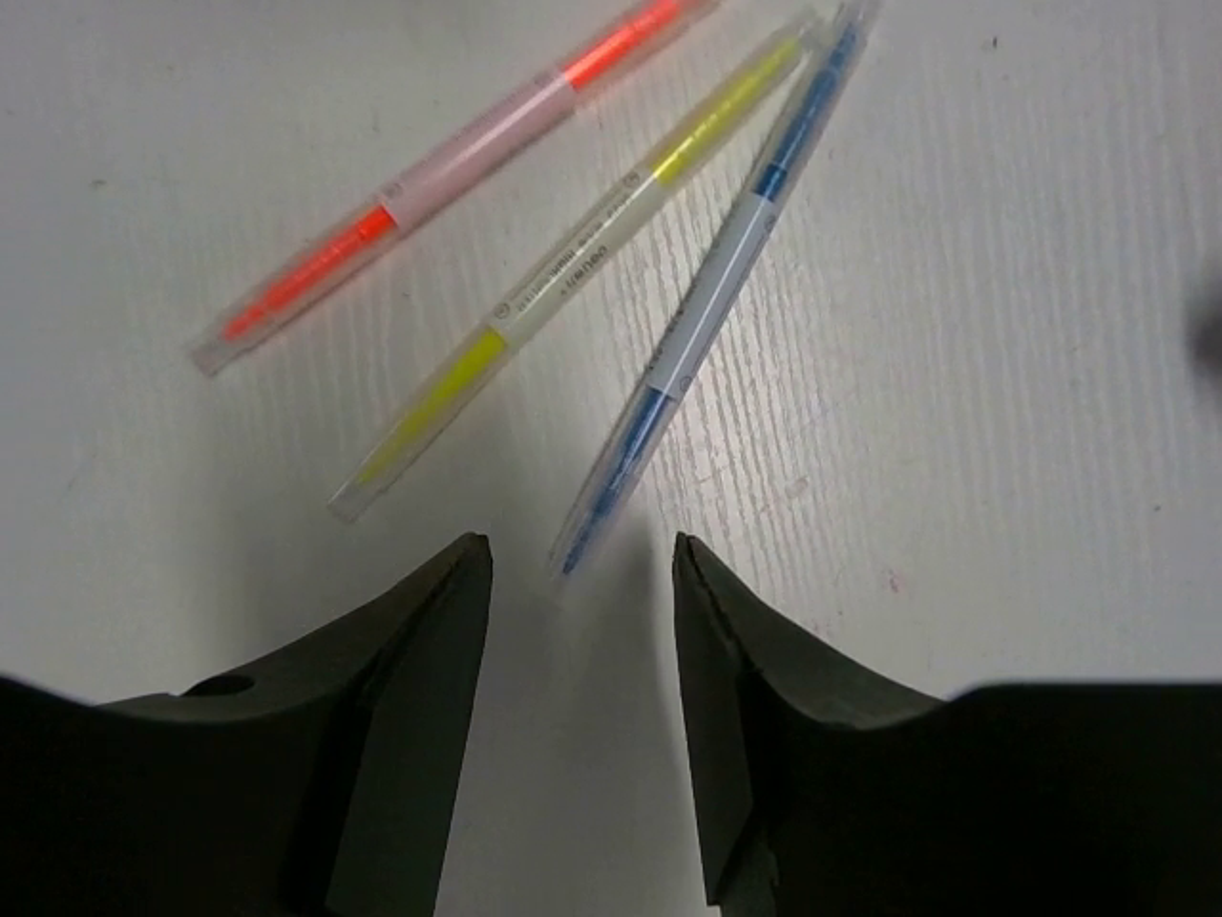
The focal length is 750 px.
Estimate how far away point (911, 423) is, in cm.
17.6
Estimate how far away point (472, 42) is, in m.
0.17
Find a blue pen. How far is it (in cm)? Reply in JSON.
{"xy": [707, 289], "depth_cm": 17.1}
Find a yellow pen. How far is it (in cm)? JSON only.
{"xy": [573, 258], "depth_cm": 16.9}
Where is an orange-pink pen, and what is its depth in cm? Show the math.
Position in the image: (459, 163)
Opposite edges: (432, 150), (465, 194)
Size in the image = sqrt((465 - 432)^2 + (194 - 150)^2) = 55 px
Physical size ≈ 1.2 cm
Distance = focal length * physical size / size in the image = 750 * 1.2 / 55 = 16.4 cm
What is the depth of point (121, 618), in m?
0.17
